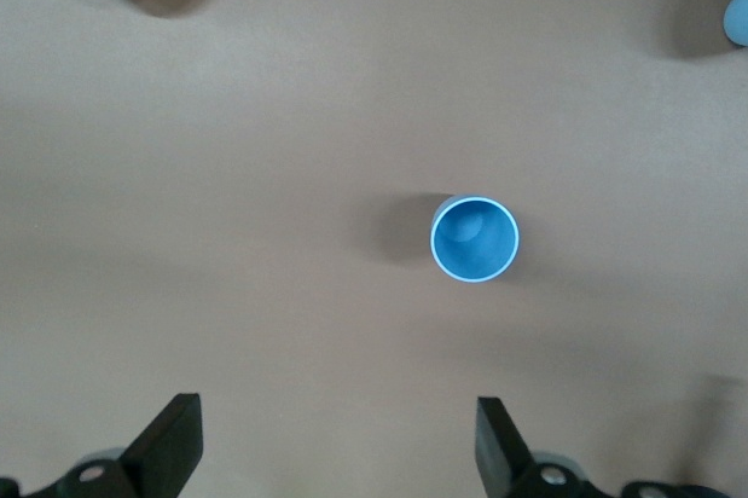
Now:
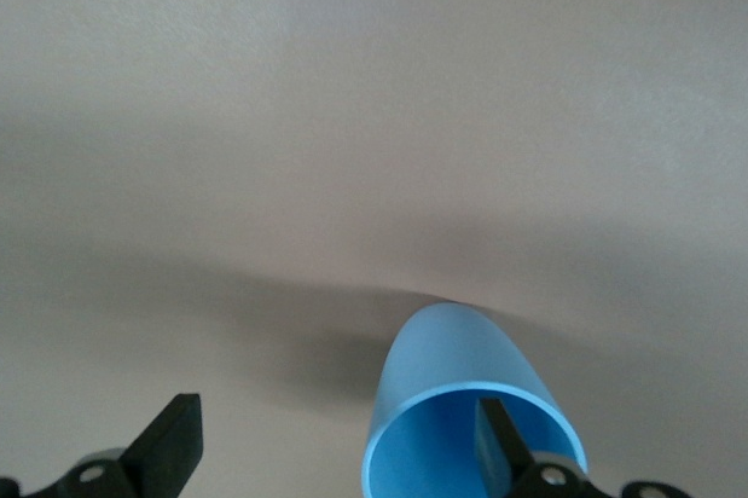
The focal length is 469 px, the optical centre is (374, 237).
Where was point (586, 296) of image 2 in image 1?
[529, 188]
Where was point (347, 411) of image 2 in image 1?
[411, 261]
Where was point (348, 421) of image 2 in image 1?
[412, 267]
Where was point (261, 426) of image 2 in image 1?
[366, 274]
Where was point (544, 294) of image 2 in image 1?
[507, 188]
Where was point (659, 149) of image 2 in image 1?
[555, 112]
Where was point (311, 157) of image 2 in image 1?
[389, 128]
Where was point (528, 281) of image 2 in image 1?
[499, 182]
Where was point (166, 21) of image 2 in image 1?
[319, 68]
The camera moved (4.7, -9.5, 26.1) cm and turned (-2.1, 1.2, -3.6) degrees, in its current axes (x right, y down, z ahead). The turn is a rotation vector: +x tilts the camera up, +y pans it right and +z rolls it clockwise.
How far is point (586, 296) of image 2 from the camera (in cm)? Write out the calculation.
Same point in image 1: (529, 188)
Lens distortion: small
With the camera's turn undone = (529, 188) rotated by (2.1, -1.2, 3.6) degrees = (522, 180)
Disparity in y = 180 - 296 = -116 px
Pixels from centre = 180 - 237 = -57 px
Depth = (focal length · move down - pixels from centre · move ahead) / disparity = (469 · (-9.5) - (-57) · 26.1) / (-116) = (-4455.5 - (-1487.7)) / (-116) = -2967.8 / (-116) = 25.6 cm
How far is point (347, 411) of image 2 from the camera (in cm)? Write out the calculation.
Same point in image 1: (411, 261)
Lens distortion: small
With the camera's turn undone = (411, 261) rotated by (2.1, -1.2, 3.6) degrees = (400, 246)
Disparity in y = 246 - 411 = -165 px
Pixels from centre = 246 - 237 = 9 px
Depth = (focal length · move down - pixels from centre · move ahead) / disparity = (469 · (-9.5) - 9 · 26.1) / (-165) = (-4455.5 - 234.9) / (-165) = -4690.4 / (-165) = 28.4 cm
